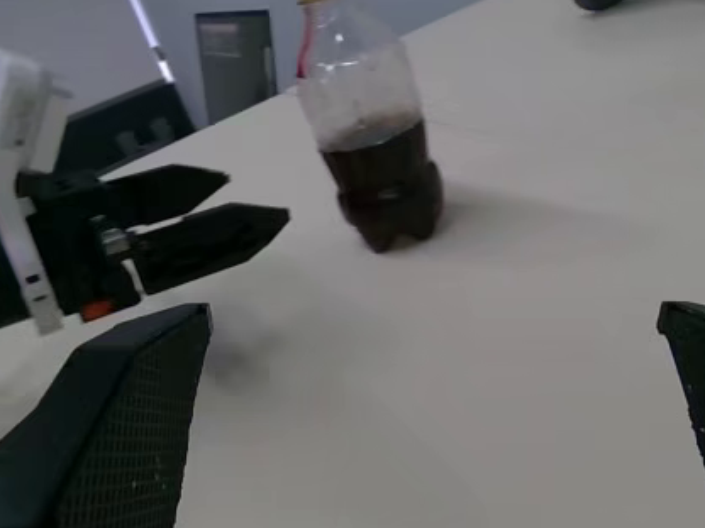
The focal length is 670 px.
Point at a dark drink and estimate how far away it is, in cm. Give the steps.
Location: (387, 176)
Opposite edges: (337, 197), (436, 167)
Size in pixels = √((436 − 337)² + (197 − 167)²) = 103 px
True size ≈ 6.0 cm
Depth = focal length × true size ÷ size in pixels = 670 × 6.0 ÷ 103 = 39.0 cm
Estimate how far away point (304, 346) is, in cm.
35.6
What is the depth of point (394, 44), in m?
0.354
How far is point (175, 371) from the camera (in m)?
0.086
